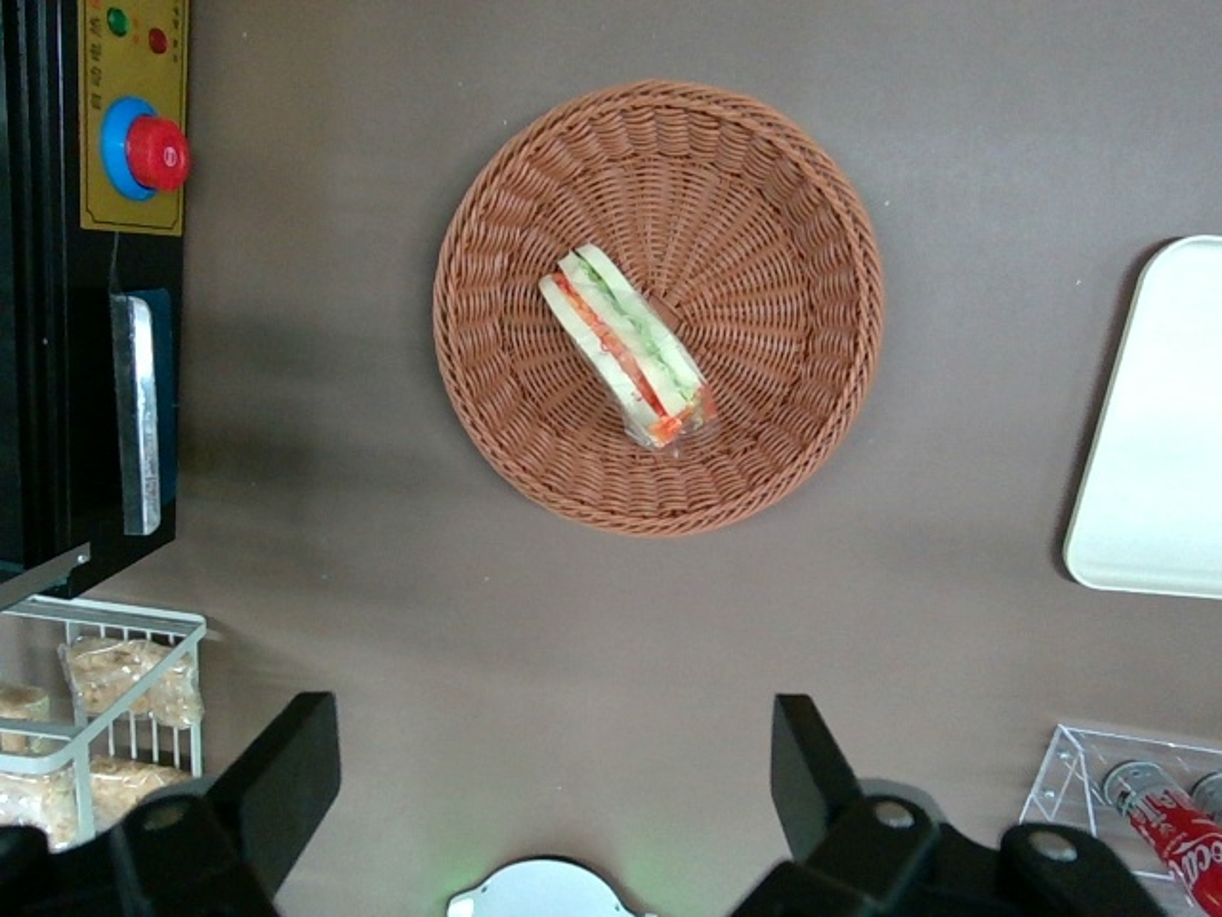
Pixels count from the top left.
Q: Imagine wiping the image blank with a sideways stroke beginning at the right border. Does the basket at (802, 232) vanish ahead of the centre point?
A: yes
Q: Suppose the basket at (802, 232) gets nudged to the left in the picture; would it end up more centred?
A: yes
